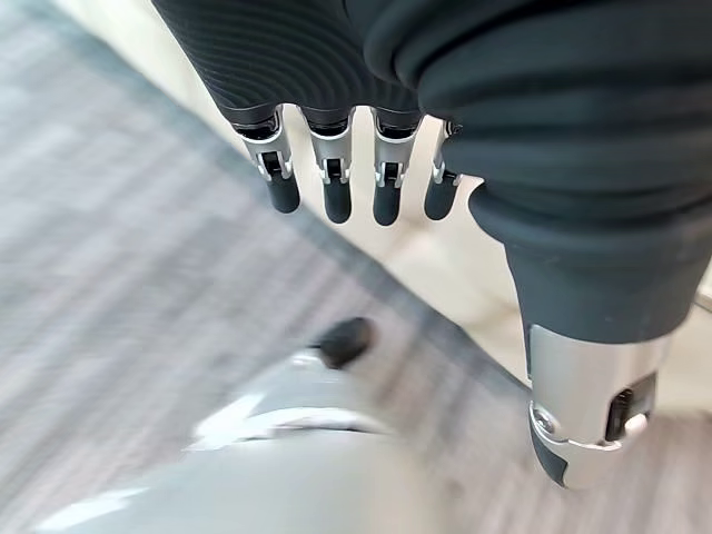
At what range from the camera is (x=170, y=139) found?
0.617 m

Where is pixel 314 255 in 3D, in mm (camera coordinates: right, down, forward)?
(-94, -58, 654)

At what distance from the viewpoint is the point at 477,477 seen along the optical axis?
2.106 ft

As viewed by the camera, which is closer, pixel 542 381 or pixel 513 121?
pixel 513 121

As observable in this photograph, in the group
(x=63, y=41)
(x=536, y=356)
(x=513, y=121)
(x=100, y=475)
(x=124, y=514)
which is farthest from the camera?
(x=63, y=41)

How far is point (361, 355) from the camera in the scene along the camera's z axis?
628 millimetres

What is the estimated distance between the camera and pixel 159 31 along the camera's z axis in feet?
1.588

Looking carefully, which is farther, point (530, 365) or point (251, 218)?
point (251, 218)

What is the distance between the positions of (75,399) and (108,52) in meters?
0.610

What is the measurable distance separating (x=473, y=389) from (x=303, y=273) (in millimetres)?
400

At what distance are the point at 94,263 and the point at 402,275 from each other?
484mm

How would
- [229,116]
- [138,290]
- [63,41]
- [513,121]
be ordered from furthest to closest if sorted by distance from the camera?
[63,41] > [138,290] > [229,116] > [513,121]

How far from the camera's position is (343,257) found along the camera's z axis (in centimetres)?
66.7

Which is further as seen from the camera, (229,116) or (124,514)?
(124,514)

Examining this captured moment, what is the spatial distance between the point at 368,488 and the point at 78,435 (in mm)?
485

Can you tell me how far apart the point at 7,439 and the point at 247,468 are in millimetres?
502

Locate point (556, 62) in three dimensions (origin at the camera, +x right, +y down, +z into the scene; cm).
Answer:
(2.0, -2.4, 3.7)

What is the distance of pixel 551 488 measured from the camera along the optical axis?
684mm

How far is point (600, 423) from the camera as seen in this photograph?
0.231 ft

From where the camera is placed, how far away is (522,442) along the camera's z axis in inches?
27.05

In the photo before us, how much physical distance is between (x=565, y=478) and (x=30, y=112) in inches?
33.72

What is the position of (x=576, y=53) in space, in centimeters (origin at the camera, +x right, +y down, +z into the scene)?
(2.2, -2.4, 3.6)

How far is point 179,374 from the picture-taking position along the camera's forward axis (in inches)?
20.62
